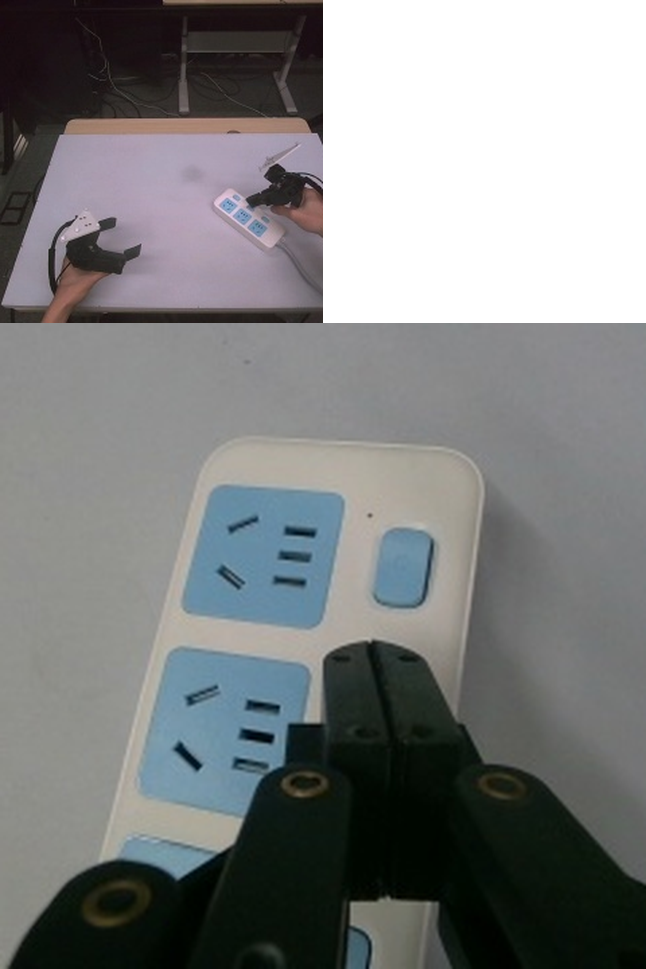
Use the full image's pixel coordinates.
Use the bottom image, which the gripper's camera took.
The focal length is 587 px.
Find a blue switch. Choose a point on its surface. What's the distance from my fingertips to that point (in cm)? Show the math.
Where the fingertips would meet: pixel (354, 680), depth ≈ 11.2 cm
Blue switch: pixel (405, 567), depth ≈ 12.8 cm
Forward = object depth − fingertip depth = 12.8 − 11.2 = 1.6 cm
Right of the fingertips ≈ 1.2 cm
Down from the fingertips ≈ -2.4 cm
Total distance = √(forward² + right² + down²) = √(1.6² + 1.2² + (-2.4)²) = 3.1 cm
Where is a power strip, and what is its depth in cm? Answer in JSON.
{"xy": [278, 688], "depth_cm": 12.7}
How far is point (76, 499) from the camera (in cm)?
18.9
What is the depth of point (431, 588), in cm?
12.6
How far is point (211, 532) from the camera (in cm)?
14.1
